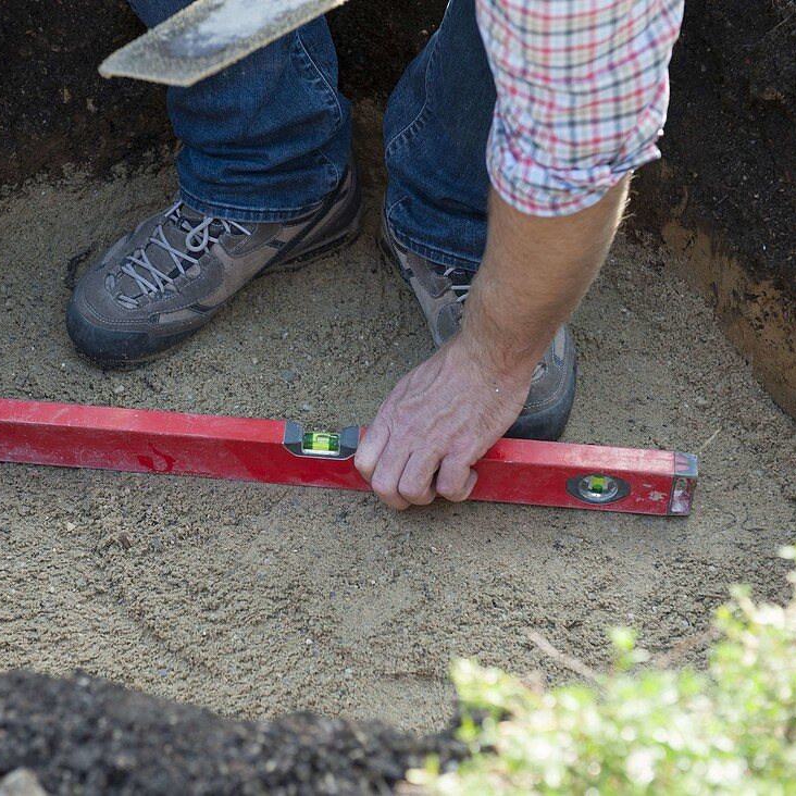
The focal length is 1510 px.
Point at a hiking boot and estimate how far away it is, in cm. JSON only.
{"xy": [191, 272], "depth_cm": 132.4}
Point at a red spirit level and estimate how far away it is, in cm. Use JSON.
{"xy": [309, 458], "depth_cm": 120.7}
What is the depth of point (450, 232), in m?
1.281
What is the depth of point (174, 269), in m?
1.325
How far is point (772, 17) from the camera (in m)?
1.207
